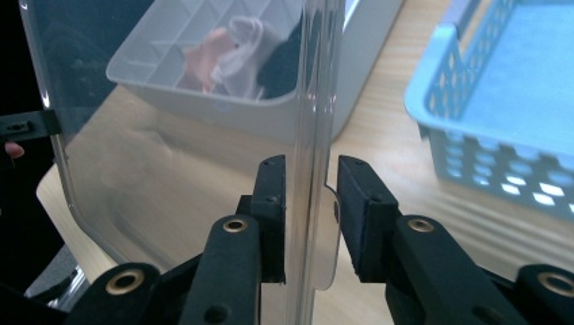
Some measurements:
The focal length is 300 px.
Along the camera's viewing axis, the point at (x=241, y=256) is 5.9 centimetres out.
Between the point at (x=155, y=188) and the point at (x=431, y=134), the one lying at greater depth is the point at (x=155, y=188).
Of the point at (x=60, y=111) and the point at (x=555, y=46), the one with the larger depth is the point at (x=60, y=111).
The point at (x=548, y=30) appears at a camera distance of 22.1 centimetres.
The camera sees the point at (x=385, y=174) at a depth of 22.7 centimetres.
